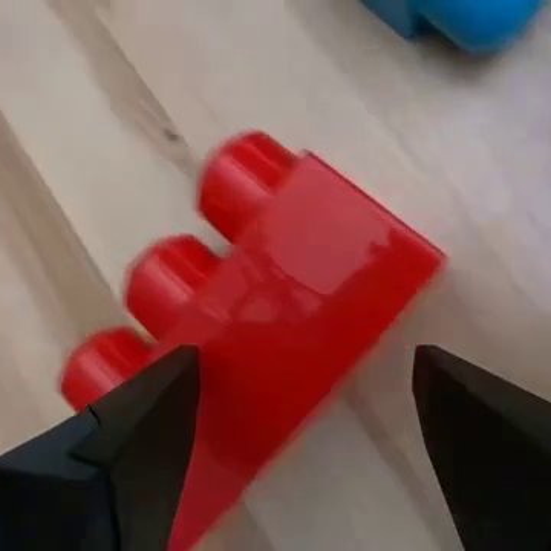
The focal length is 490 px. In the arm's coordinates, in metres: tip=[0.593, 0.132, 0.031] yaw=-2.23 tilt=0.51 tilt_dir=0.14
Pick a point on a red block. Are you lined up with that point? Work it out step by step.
Red block: at (288, 291)
Where the gripper would land: (306, 361)
Offset right in the image ~ -0.002 m
Offset up in the image ~ 0.016 m
Image right, in the arm's axes = (cos(yaw), sin(yaw)) = (cos(-2.23), sin(-2.23)) = (-0.612, -0.790)
Image up, in the arm's axes = (-sin(yaw), cos(yaw)) = (0.790, -0.612)
Move = offset right * image right + offset up * image up = -0.002 * (-0.612, -0.790) + 0.016 * (0.790, -0.612) = (0.014, -0.008) m
Target = tip + move = (0.593, 0.132) + (0.014, -0.008) = (0.607, 0.124) m
Distance to move = sqrt(0.014**2 + (-0.008)**2) = 0.016 m
Lined up (within 0.02 m)? 0.016 < 0.02, so yes
